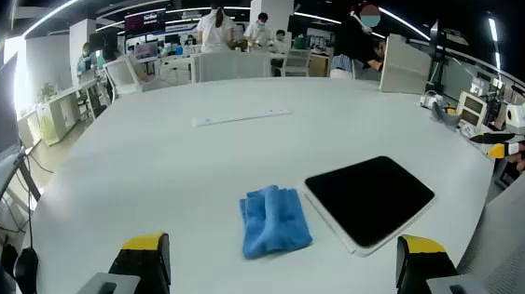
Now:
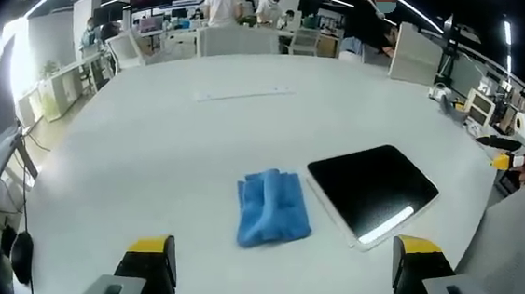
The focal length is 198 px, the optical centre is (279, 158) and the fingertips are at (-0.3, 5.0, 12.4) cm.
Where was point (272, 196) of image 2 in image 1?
[273, 210]
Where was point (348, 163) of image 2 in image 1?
[344, 175]
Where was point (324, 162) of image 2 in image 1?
[321, 176]
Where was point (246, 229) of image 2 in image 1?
[251, 241]
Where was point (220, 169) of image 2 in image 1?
[222, 189]
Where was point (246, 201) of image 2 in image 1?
[249, 216]
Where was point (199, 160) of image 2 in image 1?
[200, 181]
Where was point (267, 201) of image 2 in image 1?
[268, 215]
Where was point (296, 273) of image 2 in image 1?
[300, 280]
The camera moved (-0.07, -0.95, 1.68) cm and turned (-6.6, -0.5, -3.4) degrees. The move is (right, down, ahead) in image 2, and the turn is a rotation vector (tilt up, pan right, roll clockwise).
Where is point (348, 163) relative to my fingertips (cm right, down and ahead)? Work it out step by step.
In image 1: (344, 175)
Lens distortion: small
Corrected for the turn = (344, 175) rotated by (6.6, 0.5, 3.4) degrees = (345, 156)
Parallax in y = 156 - 163 = -7 px, too small to triangulate
Depth by eye ≈ 34.2 cm
Right of the camera ≈ 12.4 cm
Down from the camera ≈ 1.0 cm
From the fingertips = (right, down, depth) - fingertips = (12.4, 1.0, 34.2) - (-0.3, 5.0, 12.4) = (12.7, -4.0, 21.8) cm
Between the fingers? no
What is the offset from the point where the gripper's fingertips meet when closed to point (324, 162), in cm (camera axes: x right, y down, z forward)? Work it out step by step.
In image 1: (321, 176)
Lens distortion: small
Corrected for the turn = (321, 176) rotated by (6.6, 0.5, 3.4) degrees = (322, 156)
Parallax in y = 156 - 162 = -6 px, too small to triangulate
Depth by eye ≈ 34.1 cm
Right of the camera ≈ 7.9 cm
Down from the camera ≈ 0.8 cm
From the fingertips = (right, down, depth) - fingertips = (7.9, 0.8, 34.1) - (-0.3, 5.0, 12.4) = (8.2, -4.2, 21.7) cm
Between the fingers? no
